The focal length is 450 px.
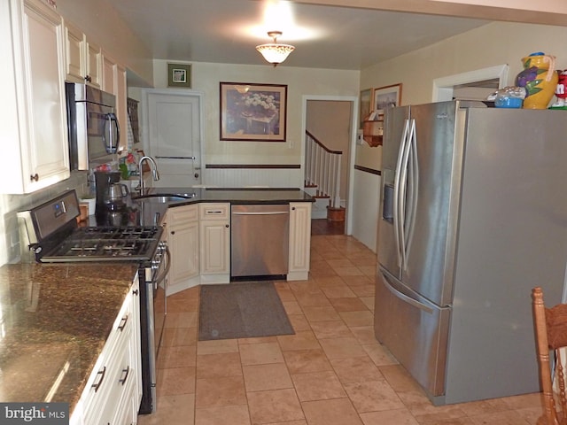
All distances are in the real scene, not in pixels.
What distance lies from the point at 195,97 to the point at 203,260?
2705 millimetres

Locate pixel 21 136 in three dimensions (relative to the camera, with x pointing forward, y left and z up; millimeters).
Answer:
(1675, 984, 285)

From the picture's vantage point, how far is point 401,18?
3553mm

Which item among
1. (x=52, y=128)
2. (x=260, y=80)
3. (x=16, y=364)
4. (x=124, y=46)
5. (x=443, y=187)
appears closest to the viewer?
(x=16, y=364)

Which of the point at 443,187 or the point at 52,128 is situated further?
the point at 443,187

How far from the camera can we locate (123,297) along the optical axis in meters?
1.72

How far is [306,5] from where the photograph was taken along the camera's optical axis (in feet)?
10.6

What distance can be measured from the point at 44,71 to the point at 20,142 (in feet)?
1.21

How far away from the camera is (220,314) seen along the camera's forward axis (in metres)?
3.74

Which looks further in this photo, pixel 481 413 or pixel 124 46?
pixel 124 46

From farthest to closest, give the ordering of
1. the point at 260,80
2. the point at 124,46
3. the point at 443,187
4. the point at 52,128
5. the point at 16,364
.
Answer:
the point at 260,80 > the point at 124,46 > the point at 443,187 > the point at 52,128 > the point at 16,364

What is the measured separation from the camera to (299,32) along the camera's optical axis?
4.14 m

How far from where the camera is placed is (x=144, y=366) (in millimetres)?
2348

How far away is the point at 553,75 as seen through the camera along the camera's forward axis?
8.32ft

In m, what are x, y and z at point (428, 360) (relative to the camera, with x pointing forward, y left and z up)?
(2.59, -0.84, -0.86)

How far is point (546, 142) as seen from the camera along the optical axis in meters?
2.41

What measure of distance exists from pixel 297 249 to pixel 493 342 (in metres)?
2.25

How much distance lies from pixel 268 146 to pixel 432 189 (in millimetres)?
4129

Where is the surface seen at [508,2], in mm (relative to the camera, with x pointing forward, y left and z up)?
(2260, -1139, 1067)

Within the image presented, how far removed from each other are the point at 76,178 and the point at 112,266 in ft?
4.15

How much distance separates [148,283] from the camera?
2.26 m

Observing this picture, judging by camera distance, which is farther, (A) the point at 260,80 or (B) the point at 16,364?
(A) the point at 260,80

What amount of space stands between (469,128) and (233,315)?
93.5 inches
